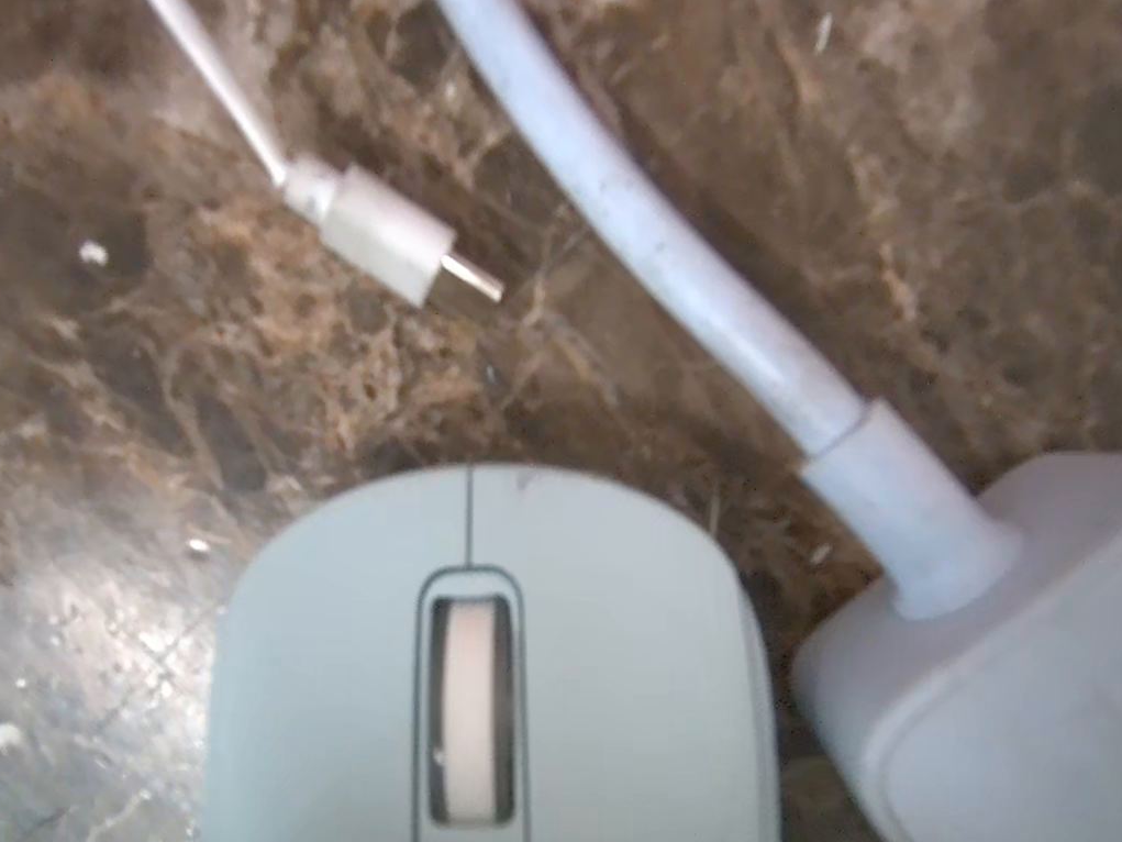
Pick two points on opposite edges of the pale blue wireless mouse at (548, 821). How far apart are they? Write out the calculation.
Actual span ≈ 5.5 cm
Opposite edges: (202, 821), (777, 821)
Span in the image = 777 - 202 = 575 px
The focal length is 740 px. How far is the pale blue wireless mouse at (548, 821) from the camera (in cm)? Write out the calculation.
Depth = focal length * actual span / span in the image = 740 * 5.5 / 575 = 7.1 cm
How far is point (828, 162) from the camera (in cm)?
8.5
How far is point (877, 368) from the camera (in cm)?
8.8
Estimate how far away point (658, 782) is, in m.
0.07
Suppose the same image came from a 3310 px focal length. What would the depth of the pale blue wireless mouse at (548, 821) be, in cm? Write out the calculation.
Depth = focal length * actual span / span in the image = 3310 * 5.5 / 575 = 31.7 cm
